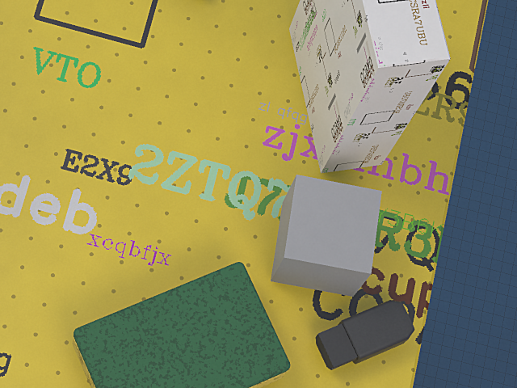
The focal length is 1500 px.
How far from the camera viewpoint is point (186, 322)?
0.823 m

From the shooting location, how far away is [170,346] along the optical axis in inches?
32.19

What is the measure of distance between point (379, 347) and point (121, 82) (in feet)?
0.716

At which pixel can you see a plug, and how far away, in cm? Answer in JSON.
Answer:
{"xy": [365, 335], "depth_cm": 84.6}

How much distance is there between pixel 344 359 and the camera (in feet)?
2.760

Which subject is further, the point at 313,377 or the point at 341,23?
the point at 313,377

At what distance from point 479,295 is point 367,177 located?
88.0cm

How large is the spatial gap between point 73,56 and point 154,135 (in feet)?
0.226

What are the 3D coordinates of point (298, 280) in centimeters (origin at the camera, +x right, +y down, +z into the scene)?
(2.3, 5.0, 85.7)

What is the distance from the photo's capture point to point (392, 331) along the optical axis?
2.785 ft

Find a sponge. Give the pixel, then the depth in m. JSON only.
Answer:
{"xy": [186, 339], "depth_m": 0.820}

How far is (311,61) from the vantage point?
875mm

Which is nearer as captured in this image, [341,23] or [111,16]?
[341,23]

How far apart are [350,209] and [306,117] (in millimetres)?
90

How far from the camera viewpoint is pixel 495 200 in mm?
1786

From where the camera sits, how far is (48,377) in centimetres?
83.0

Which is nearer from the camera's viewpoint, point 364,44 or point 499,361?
point 364,44

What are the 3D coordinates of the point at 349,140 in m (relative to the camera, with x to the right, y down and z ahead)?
(0.051, -0.030, 0.842)

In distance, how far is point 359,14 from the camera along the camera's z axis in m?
0.764
